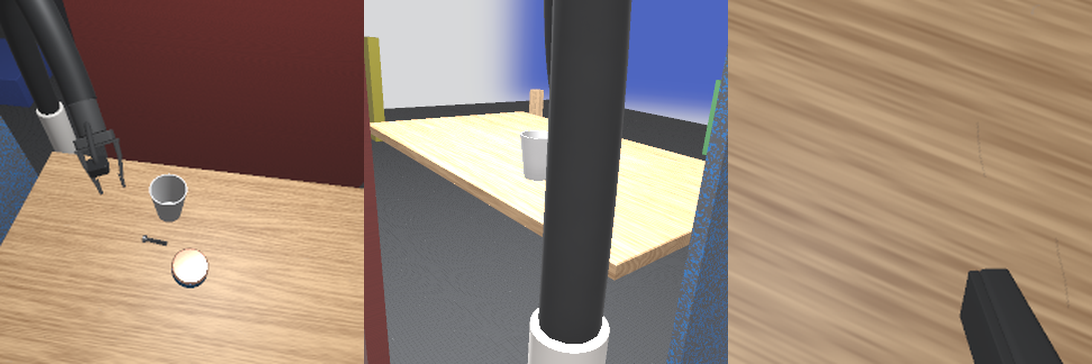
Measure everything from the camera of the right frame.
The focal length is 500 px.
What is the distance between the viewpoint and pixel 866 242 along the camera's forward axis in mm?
168

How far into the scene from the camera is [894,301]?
0.17m

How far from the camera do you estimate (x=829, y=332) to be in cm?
16.3

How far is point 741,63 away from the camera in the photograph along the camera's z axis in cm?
17.7

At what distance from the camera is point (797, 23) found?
7.07 inches

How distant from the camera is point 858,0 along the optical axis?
18.2 cm

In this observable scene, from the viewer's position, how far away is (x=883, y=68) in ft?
0.58

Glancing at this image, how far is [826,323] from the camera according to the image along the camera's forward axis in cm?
16.4
